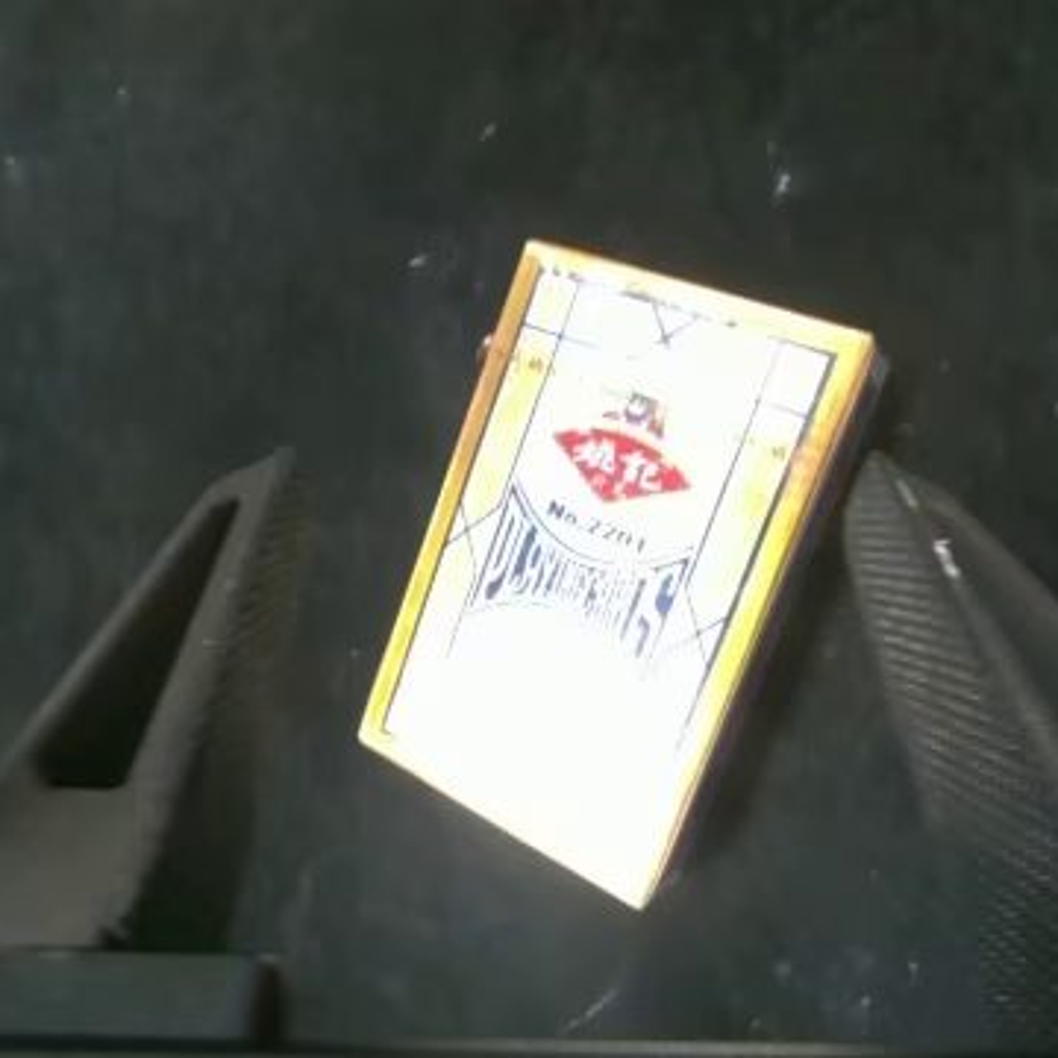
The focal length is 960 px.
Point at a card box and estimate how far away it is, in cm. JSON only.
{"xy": [618, 612], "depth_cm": 15.6}
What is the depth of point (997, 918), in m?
0.086
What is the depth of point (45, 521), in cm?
25.0
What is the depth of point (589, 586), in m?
0.158
